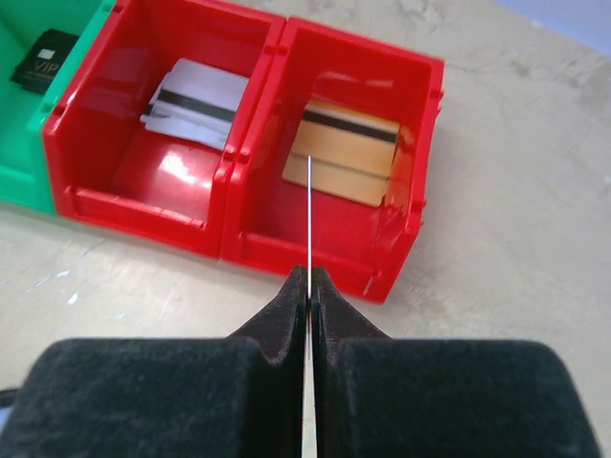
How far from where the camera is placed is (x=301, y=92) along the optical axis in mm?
321

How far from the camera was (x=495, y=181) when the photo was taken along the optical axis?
335 mm

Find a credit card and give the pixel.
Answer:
[310, 215]

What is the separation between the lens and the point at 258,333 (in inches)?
3.18

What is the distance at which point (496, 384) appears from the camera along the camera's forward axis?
1.24 inches

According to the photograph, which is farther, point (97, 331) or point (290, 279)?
point (97, 331)

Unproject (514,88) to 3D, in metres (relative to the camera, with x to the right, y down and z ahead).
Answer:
(0.201, -0.145, 0.369)

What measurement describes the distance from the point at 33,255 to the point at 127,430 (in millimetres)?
323

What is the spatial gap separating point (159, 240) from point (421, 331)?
207 mm

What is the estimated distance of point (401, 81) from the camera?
11.48 inches

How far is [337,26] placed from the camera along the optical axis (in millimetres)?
376

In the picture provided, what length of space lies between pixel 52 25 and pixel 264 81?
221 mm

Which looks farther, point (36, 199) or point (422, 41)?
point (422, 41)

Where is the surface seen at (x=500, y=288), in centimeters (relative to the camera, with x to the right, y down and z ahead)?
(15.4, 4.5, 30.4)

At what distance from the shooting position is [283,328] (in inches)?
3.33

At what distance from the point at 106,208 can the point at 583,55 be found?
1.568 ft

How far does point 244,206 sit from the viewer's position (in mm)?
245

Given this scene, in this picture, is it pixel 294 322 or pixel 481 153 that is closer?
pixel 294 322
